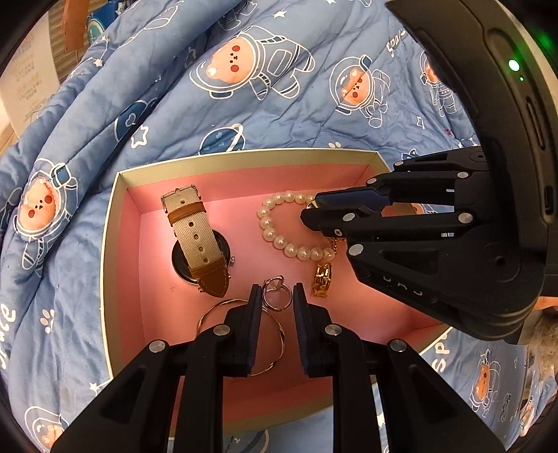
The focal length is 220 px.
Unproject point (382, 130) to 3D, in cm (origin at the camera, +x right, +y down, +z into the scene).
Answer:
(13.8, -13.8, 23.6)

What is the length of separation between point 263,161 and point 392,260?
4.06 inches

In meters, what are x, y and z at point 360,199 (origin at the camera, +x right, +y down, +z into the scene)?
(0.053, -0.023, 0.131)

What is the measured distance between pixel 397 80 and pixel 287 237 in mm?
278

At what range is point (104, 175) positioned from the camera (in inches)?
5.42

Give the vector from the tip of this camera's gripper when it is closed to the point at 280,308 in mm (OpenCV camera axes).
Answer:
(1, 14, 3)

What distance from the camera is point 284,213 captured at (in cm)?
16.7

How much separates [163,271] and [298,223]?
0.11 metres

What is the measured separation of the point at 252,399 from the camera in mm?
97

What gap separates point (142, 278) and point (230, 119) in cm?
15.5

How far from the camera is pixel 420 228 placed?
0.245 ft

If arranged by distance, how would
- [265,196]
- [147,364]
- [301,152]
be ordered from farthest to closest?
1. [265,196]
2. [301,152]
3. [147,364]

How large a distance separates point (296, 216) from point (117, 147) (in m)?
0.17

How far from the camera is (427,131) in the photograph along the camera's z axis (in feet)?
0.87

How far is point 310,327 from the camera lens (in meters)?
0.08

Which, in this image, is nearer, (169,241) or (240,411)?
(240,411)

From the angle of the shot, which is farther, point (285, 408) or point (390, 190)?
point (390, 190)

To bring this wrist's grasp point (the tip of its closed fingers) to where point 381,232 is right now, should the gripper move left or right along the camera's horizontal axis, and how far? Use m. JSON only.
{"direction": "right", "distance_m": 0.046}

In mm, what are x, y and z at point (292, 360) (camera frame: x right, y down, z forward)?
(9, 80, 118)

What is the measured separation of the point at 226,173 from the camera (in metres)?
0.14

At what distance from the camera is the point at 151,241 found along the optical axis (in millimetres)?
136

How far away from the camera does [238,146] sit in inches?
7.49

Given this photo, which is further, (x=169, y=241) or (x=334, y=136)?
(x=334, y=136)

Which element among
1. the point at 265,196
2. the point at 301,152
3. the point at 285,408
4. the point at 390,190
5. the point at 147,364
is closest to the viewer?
the point at 147,364

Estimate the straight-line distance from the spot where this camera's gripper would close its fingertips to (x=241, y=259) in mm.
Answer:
33

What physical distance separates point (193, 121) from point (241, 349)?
0.17 m

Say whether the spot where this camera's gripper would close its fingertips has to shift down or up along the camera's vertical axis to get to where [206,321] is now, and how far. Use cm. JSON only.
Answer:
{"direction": "down", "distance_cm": 1.9}
